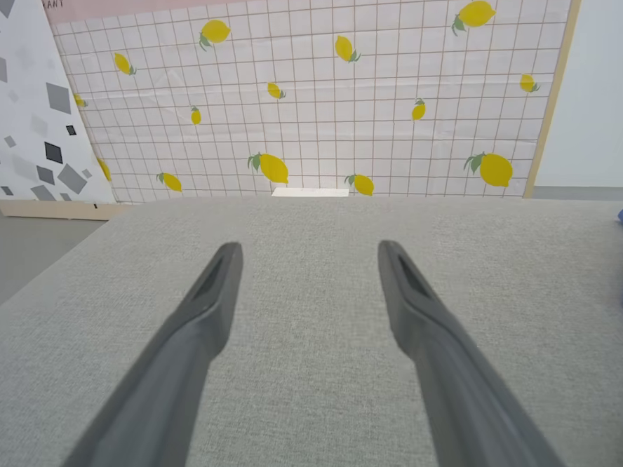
Input: How far away does the lemon-patterned grid panel near (x=311, y=93) sit from the point where this was shot, in centimetres? Return JSON.
Output: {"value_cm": 87}
Input: How far away does point (x=302, y=147) sit from the point where this was shot, in centimetres? Return JSON.
Output: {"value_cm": 95}
Input: How far away does point (x=593, y=247) sit from the point where this was shot, in centimetres? Return JSON.
Output: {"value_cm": 33}
Input: How far away does point (x=519, y=16) sit from the point where this was shot, in centimetres? Return JSON.
Output: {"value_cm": 73}
